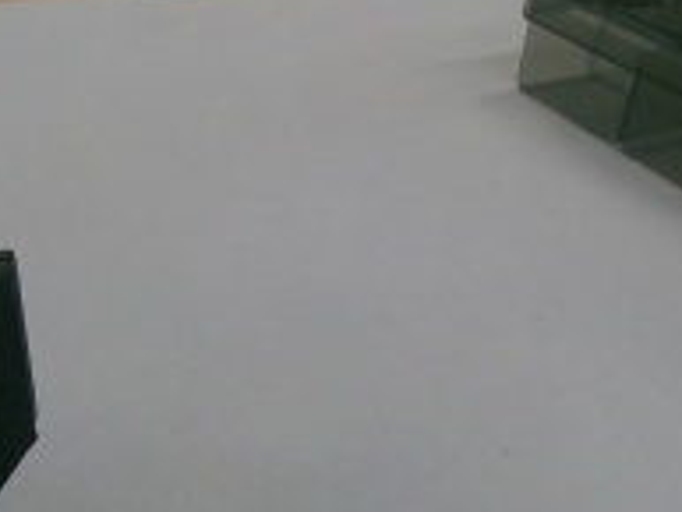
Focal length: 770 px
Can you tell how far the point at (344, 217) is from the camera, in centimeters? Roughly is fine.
The depth is 25 centimeters.

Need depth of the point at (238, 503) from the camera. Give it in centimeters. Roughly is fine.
Depth: 16 centimeters.

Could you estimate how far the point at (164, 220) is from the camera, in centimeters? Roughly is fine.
The depth is 25 centimeters.

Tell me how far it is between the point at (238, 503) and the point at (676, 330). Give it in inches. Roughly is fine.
I'd say 5 inches.

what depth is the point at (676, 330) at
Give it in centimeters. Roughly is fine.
Its depth is about 22 centimeters.

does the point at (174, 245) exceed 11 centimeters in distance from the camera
Yes

